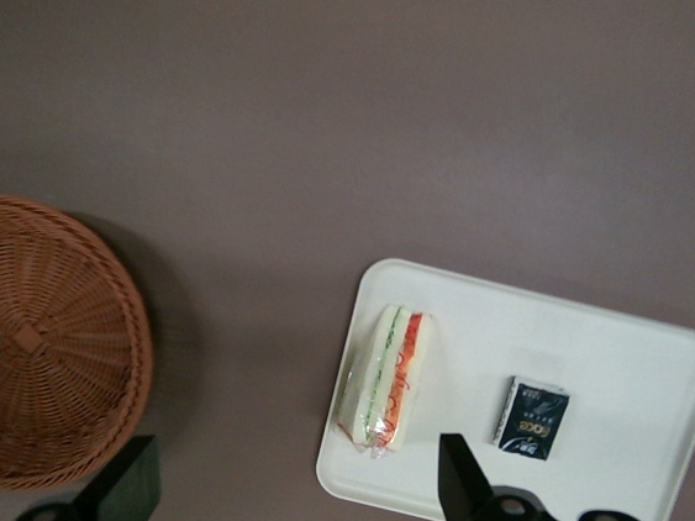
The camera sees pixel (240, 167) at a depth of 49 centimeters.
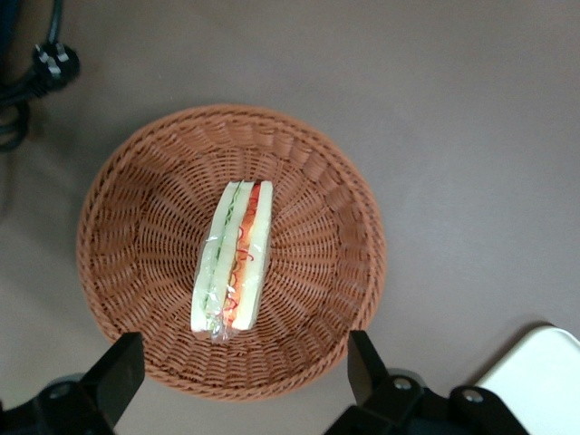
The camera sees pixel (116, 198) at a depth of 33 centimeters.
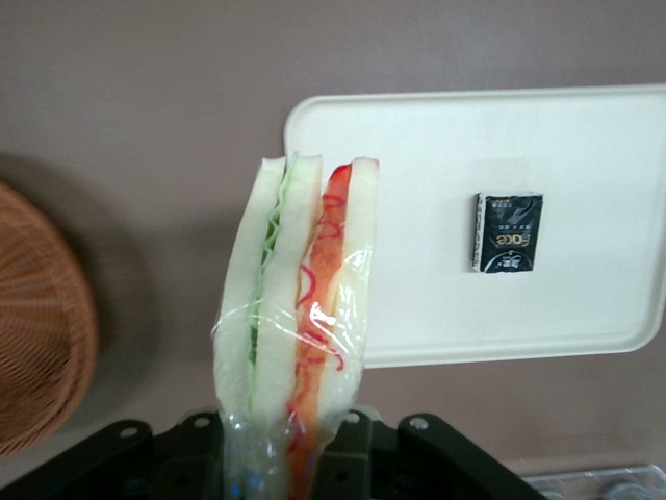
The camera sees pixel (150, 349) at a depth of 42 centimeters.
